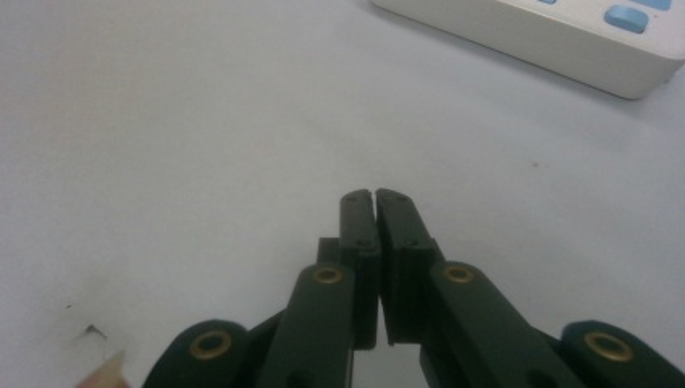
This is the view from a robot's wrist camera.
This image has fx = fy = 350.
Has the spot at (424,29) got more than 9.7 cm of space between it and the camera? yep
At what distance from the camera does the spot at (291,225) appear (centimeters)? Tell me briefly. 15.1 cm, roughly.
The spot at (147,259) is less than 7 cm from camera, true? nope
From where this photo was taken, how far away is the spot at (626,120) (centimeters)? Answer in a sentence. The spot at (626,120) sits about 17.8 cm away.
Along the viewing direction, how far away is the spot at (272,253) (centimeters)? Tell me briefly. Around 14.5 cm.
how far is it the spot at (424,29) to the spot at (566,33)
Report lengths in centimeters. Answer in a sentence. I'd say 7.2 cm.
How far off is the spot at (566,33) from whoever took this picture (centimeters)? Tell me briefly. Around 17.0 cm.
